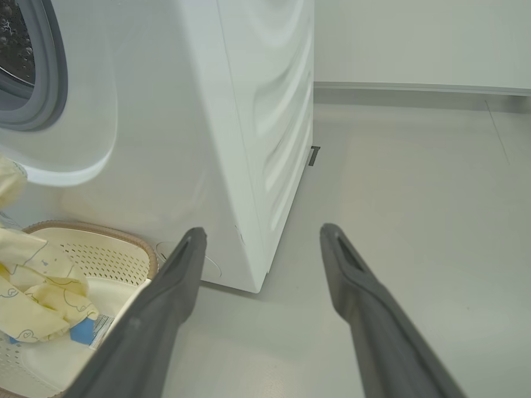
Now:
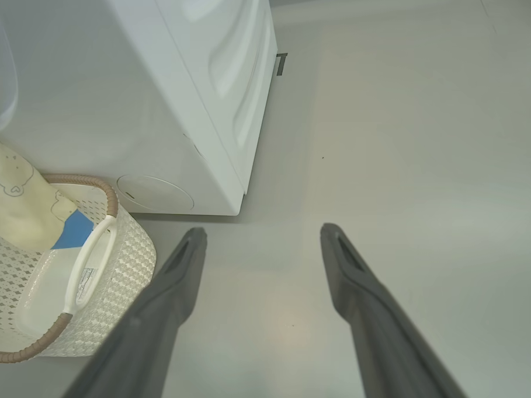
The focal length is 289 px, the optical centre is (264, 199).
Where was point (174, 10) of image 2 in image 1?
[253, 128]
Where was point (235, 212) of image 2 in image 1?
[257, 289]
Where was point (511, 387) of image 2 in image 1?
out of view
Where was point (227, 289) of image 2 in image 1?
[236, 367]
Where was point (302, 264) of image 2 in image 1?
[313, 356]
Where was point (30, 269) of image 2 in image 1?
hidden
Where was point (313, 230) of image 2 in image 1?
[327, 323]
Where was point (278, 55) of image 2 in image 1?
[312, 147]
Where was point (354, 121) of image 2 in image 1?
[375, 222]
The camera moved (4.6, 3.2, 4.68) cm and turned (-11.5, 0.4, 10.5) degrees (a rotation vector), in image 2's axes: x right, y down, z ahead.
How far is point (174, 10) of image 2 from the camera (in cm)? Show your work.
Same point in image 1: (253, 128)
Lens distortion: small
Corrected for the turn = (253, 128) rotated by (11.5, -0.4, -10.5) degrees = (231, 66)
Disparity in x = 231 - 174 = 57 px
Pixels from centre = 231 - 264 = -33 px
Depth = (focal length × move right - pixels from centre × move ahead) / disparity = (289 × 4.6 - (-33) × 4.68) / 57 = (1329.4 - (-154.44)) / 57 = 1483.84 / 57 = 26.0 cm
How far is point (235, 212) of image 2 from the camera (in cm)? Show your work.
Same point in image 1: (257, 289)
Lens distortion: small
Corrected for the turn = (257, 289) rotated by (11.5, -0.4, -10.5) degrees = (266, 229)
Disparity in x = 266 - 235 = 31 px
Pixels from centre = 266 - 264 = 2 px
Depth = (focal length × move right - pixels from centre × move ahead) / disparity = (289 × 4.6 - 2 × 4.68) / 31 = (1329.4 - 9.36) / 31 = 1320.04 / 31 = 42.6 cm
